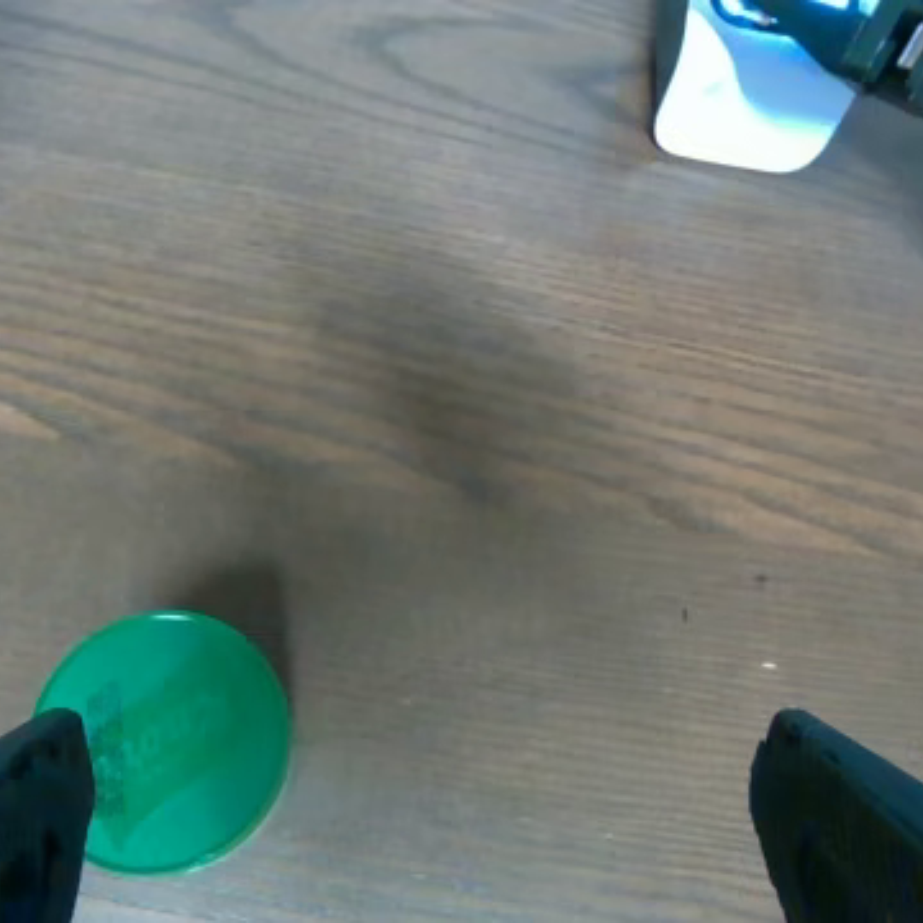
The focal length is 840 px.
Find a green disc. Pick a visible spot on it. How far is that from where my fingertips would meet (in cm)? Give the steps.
Where the fingertips would meet: pixel (408, 757), depth ≈ 9.5 cm
Green disc: pixel (167, 683), depth ≈ 21.2 cm
Forward = object depth − fingertip depth = 21.2 − 9.5 = 11.7 cm
Right of the fingertips ≈ -6.2 cm
Down from the fingertips ≈ 2.3 cm
Total distance = √(forward² + right² + down²) = √(11.7² + (-6.2)² + 2.3²) = 13.4 cm
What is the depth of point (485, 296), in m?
0.377
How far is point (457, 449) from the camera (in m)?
0.345
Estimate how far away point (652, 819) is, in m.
0.297
